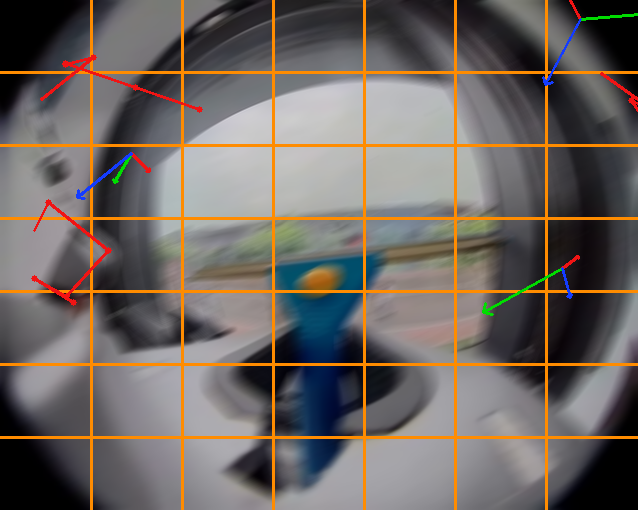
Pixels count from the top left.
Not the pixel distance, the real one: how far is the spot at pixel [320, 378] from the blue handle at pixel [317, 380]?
0.1 inches
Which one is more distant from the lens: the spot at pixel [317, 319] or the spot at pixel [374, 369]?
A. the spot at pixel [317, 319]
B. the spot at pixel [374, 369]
A
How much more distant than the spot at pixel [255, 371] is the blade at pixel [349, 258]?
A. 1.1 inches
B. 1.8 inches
B
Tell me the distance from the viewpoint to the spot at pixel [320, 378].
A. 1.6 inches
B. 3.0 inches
B
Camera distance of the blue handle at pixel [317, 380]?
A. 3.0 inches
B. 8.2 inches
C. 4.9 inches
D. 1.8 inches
A
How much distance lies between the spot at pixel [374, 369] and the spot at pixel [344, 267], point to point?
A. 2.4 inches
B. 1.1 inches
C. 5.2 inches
A
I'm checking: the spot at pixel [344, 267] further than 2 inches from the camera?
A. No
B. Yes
B
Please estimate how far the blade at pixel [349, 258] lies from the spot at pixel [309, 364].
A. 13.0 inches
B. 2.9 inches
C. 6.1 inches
B
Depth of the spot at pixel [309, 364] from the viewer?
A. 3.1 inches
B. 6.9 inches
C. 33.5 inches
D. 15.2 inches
A
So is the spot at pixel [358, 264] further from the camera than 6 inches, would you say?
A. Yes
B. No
B
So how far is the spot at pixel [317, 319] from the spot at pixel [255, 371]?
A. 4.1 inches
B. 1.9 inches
B
